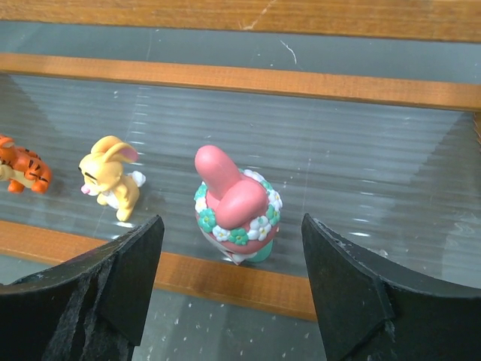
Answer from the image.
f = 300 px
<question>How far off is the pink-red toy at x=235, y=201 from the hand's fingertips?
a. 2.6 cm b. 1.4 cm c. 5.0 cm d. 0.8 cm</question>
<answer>a.</answer>
